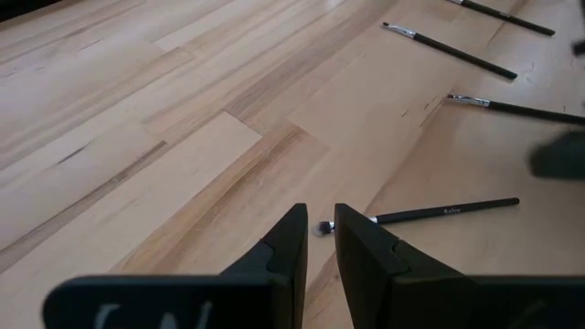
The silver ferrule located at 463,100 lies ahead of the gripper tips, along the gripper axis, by 7 inches.
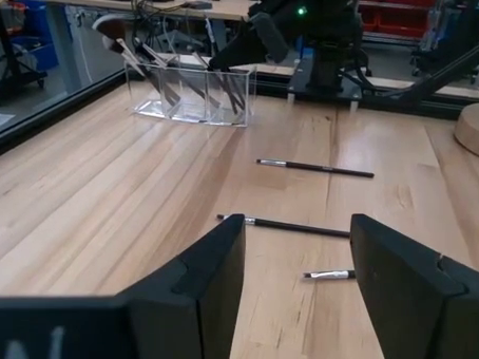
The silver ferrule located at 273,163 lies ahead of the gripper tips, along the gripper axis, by 12 inches.
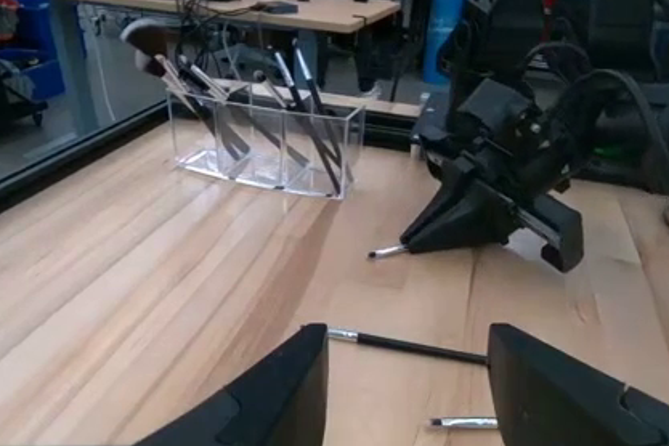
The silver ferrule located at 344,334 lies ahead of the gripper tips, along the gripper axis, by 8 inches.
